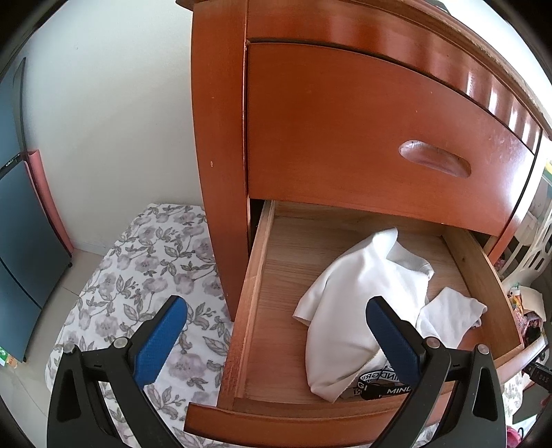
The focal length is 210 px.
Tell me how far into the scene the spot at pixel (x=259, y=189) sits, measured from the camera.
approximately 19.9 cm

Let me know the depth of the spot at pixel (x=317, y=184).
approximately 18.9 cm

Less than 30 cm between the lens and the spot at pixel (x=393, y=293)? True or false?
true

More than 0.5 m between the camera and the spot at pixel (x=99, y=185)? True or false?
true

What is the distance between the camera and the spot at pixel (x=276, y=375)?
approximately 16.7 cm

